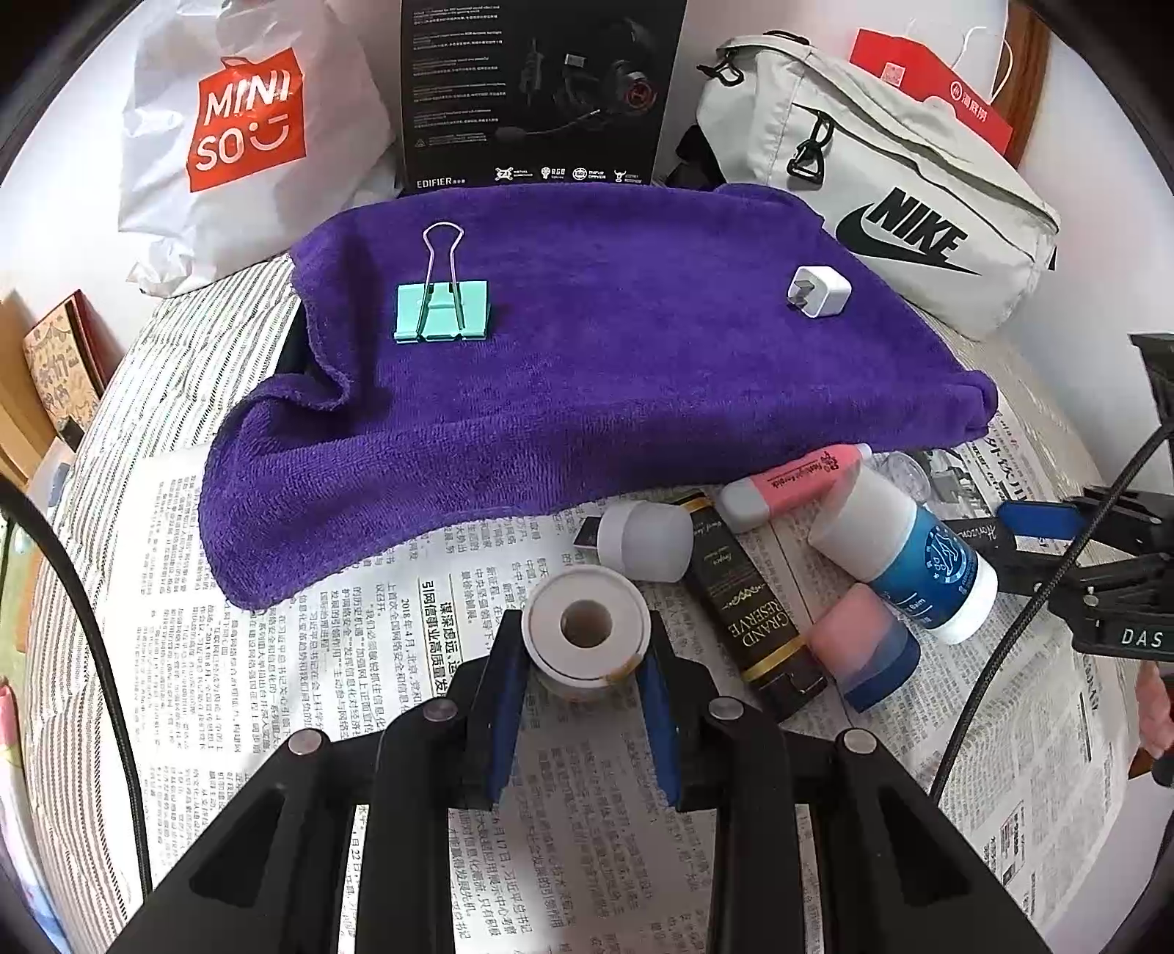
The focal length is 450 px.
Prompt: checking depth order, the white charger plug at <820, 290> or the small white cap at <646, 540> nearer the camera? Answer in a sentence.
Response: Of the white charger plug at <820, 290> and the small white cap at <646, 540>, the lower depth value goes to the small white cap.

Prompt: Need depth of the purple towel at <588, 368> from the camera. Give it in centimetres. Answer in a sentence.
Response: The estimated depth of the purple towel at <588, 368> from the camera is 18.0 cm.

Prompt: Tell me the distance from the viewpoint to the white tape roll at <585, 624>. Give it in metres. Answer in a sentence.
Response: Measured from the camera, the white tape roll at <585, 624> is 0.109 m away.

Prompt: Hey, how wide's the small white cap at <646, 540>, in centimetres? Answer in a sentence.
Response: Side to side, the width of the small white cap at <646, 540> is about 2.7 cm.

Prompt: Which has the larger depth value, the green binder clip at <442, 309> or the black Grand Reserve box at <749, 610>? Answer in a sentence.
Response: In this photo, of the green binder clip at <442, 309> and the black Grand Reserve box at <749, 610>, the more distant one is the green binder clip.

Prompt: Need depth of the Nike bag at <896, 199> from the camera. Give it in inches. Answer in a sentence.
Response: In this image, the depth of the Nike bag at <896, 199> is roughly 8.8 in.

